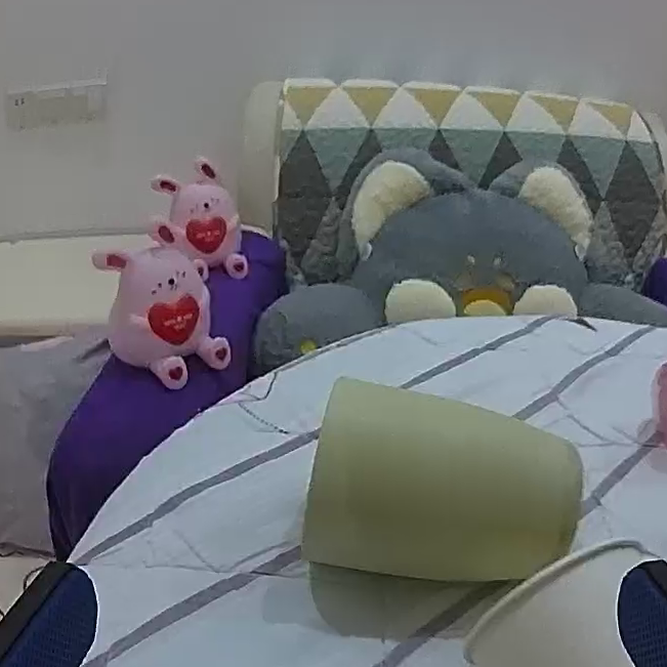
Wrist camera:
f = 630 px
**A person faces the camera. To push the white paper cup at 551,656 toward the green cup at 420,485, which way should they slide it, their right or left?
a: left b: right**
b: right

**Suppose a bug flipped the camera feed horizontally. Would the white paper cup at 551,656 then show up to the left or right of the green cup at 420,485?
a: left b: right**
a: left

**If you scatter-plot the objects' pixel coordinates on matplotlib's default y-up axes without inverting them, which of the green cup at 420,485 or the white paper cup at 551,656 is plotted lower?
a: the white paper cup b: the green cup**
b: the green cup

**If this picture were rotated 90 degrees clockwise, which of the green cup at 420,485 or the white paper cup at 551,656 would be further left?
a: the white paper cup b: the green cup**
a: the white paper cup

